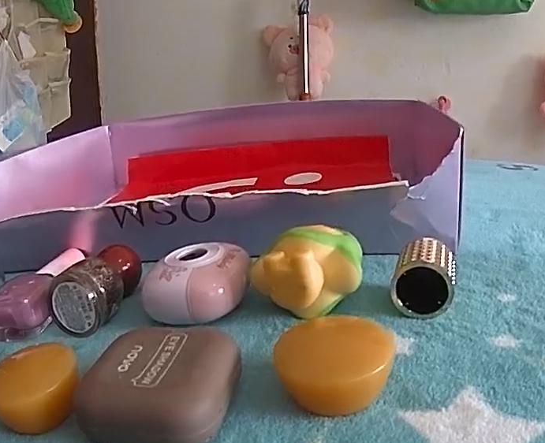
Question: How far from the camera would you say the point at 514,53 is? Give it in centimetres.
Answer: 119.9 centimetres

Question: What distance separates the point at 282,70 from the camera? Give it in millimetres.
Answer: 1281 millimetres

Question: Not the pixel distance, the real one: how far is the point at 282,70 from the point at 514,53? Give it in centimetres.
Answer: 64.5 centimetres

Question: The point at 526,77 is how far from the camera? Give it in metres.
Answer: 1.211 metres

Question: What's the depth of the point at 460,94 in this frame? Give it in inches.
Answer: 50.1 inches

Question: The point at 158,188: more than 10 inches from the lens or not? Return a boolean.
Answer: true

